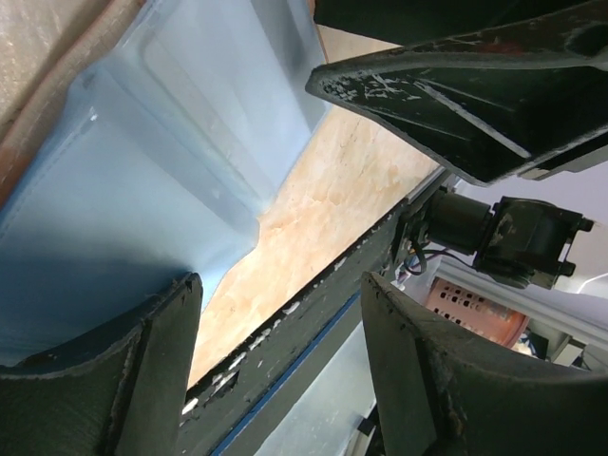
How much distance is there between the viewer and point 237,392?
0.24 meters

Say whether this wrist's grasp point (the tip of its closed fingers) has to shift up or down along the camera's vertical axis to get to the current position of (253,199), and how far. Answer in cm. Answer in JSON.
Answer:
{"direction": "up", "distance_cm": 3.1}

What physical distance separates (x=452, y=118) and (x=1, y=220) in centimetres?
14.1

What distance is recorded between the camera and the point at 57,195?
9.1cm

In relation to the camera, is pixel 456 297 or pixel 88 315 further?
pixel 456 297

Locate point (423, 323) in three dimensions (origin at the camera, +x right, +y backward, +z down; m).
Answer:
(0.028, -0.098, 0.022)

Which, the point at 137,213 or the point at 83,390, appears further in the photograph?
the point at 137,213

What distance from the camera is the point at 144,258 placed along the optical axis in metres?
0.12

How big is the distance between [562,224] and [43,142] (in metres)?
0.44

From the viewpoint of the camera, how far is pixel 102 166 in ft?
0.32

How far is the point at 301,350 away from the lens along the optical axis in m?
0.31

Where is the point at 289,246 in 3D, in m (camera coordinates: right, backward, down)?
(-0.008, -0.226, 0.010)

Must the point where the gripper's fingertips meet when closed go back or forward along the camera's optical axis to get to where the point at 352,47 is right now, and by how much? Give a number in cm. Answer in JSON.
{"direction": "forward", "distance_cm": 4.8}

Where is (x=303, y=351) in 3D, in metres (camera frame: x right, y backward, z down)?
(-0.001, -0.313, 0.094)

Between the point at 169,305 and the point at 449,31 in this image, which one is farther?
the point at 449,31

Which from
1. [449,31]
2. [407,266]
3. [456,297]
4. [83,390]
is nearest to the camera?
[83,390]

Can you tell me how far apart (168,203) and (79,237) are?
1.10 inches

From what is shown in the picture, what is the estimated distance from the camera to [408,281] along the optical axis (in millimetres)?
604

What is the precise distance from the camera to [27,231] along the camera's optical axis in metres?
0.09

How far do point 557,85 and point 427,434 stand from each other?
0.364 feet

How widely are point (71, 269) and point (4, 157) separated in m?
0.03

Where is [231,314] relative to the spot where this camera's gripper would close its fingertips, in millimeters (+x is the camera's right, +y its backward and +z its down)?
(-26, -51, 23)

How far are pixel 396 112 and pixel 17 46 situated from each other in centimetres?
11.6

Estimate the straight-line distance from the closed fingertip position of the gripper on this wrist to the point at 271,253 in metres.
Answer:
0.06

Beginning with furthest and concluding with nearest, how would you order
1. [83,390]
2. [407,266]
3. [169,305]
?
1. [407,266]
2. [169,305]
3. [83,390]

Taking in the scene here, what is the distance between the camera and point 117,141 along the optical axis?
0.320 ft

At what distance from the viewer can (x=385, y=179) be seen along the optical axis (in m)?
0.33
